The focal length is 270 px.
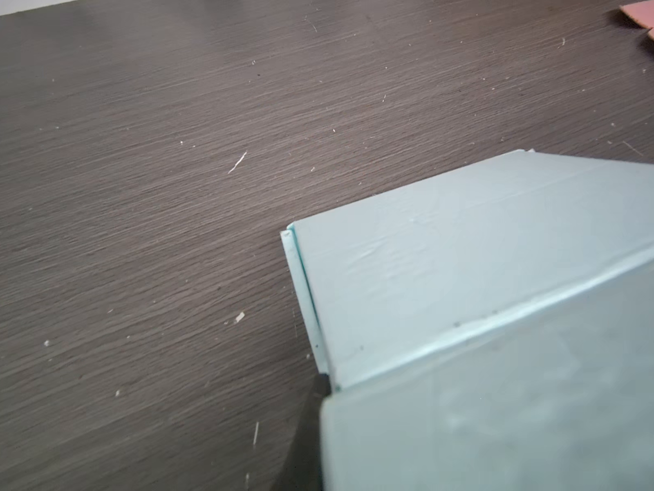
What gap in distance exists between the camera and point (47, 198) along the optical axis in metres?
0.215

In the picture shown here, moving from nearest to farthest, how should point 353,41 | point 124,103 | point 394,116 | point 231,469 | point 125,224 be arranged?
point 231,469, point 125,224, point 394,116, point 124,103, point 353,41

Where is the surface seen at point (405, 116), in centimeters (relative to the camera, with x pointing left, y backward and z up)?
(-6.8, -23.3, 10.5)

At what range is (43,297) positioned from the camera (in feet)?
0.597

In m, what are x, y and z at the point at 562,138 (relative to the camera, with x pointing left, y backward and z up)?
(-0.190, -0.215, 0.081)

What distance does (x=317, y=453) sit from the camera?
2.56 inches

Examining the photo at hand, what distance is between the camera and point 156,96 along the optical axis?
260mm

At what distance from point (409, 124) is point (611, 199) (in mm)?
157

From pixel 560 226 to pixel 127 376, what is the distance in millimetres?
218

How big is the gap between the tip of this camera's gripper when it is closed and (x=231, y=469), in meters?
0.085

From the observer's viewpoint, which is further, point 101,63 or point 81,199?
point 101,63

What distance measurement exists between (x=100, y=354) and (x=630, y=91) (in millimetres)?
449

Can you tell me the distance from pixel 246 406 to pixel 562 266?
15.3 cm

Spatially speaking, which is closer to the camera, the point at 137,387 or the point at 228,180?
the point at 137,387

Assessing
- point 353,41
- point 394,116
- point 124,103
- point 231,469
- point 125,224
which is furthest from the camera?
point 353,41

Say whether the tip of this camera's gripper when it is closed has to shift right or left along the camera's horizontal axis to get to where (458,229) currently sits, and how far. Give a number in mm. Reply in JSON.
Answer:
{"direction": "right", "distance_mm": 50}

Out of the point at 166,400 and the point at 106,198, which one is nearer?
the point at 166,400

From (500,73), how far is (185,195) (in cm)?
29.8

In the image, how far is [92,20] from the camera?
325 millimetres

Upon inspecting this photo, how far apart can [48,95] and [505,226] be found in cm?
40.0

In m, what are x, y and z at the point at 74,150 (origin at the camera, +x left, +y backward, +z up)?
(0.215, -0.235, 0.076)

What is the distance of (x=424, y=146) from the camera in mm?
218

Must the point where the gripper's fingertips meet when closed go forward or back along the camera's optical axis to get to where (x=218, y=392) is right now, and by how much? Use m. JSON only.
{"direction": "forward", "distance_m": 0.058}

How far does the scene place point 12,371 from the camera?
16.4 cm

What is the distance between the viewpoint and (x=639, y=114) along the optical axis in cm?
22.1

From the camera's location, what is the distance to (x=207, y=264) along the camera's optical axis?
185 millimetres

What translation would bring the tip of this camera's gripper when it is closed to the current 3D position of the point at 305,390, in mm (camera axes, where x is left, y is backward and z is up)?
(12, -56, -26)
